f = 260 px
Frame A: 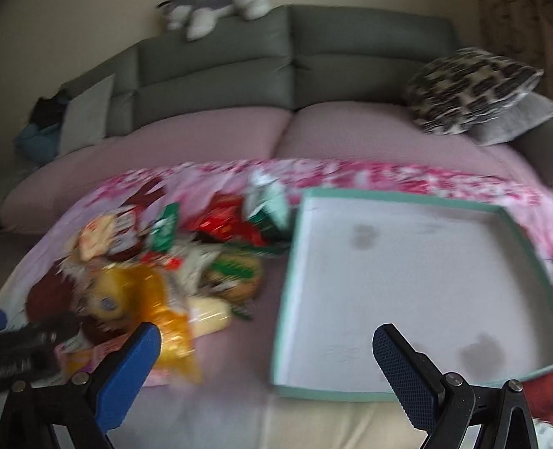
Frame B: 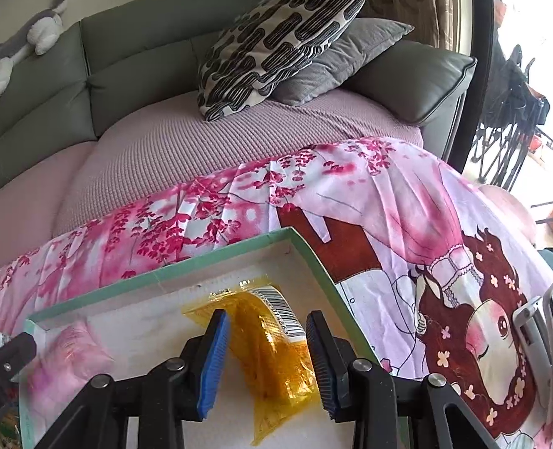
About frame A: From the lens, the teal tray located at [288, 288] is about 19.2 centimeters away.
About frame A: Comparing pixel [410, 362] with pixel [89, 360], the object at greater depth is pixel [89, 360].
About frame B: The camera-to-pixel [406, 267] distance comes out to 20.9 centimeters.
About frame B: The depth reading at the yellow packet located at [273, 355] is 12.0 centimeters.
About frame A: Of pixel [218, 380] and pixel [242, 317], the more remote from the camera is pixel [242, 317].
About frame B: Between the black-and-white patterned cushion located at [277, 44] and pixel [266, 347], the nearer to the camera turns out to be pixel [266, 347].
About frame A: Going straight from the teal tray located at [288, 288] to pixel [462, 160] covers 48.8 centimeters.
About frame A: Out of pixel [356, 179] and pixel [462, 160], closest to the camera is pixel [356, 179].
